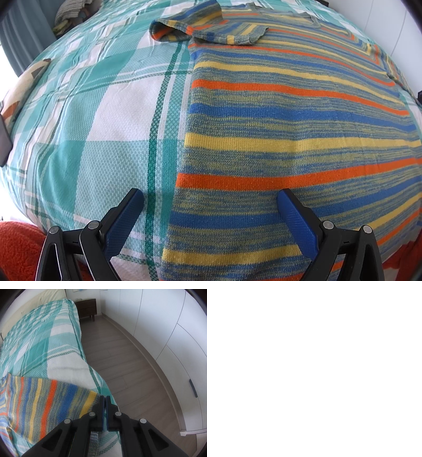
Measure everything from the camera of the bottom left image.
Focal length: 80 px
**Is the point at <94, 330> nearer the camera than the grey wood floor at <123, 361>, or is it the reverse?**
The grey wood floor at <123, 361>

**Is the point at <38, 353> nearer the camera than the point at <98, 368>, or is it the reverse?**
The point at <38, 353>

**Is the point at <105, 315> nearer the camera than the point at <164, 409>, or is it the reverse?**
The point at <164, 409>

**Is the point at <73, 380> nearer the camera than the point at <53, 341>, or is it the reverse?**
The point at <73, 380>

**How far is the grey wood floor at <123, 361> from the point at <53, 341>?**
~25.9 inches

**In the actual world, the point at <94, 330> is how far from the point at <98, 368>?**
~26.5 inches

